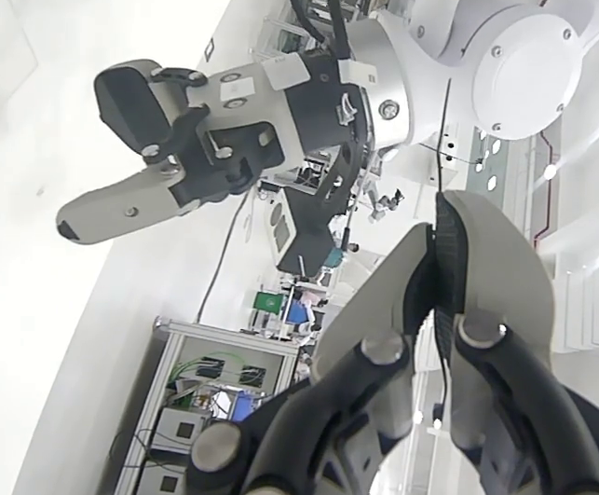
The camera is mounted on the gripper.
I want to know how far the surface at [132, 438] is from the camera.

~3.40 m

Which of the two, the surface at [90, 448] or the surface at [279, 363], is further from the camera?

the surface at [279, 363]

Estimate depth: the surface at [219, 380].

~3.44 m

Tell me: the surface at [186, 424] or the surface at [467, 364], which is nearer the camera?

the surface at [467, 364]

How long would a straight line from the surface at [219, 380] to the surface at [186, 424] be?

~0.34 m

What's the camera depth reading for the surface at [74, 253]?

~0.55 m

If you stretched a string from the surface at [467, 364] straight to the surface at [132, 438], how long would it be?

~3.73 m

